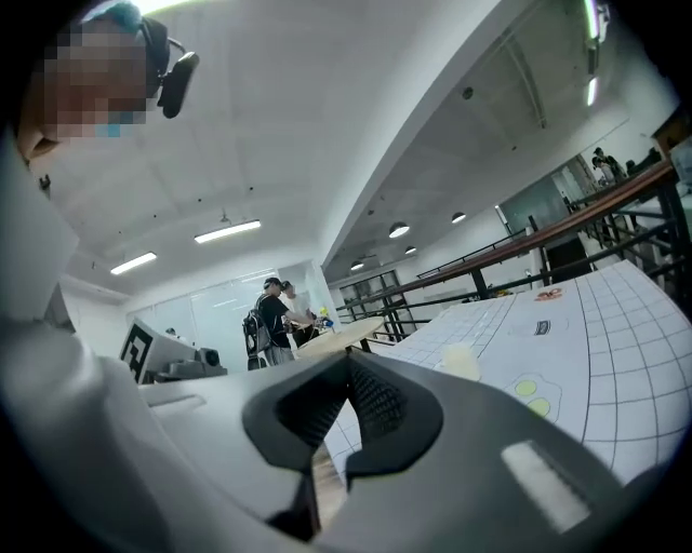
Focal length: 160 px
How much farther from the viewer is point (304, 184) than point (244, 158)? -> Point (304, 184) sits deeper in the scene than point (244, 158), by 1.04 m.
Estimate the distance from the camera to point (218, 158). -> Point (218, 158) is at a depth of 1.87 m.
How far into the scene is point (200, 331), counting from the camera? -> The picture puts point (200, 331) at a depth of 2.77 m.
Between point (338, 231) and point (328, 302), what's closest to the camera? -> Of point (338, 231) and point (328, 302), the one in front from the camera's view is point (338, 231).
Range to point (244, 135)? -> Point (244, 135) has a depth from the camera of 1.75 m.
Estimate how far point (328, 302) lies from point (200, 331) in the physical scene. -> The 3D distance between point (200, 331) and point (328, 302) comes to 3.03 m.
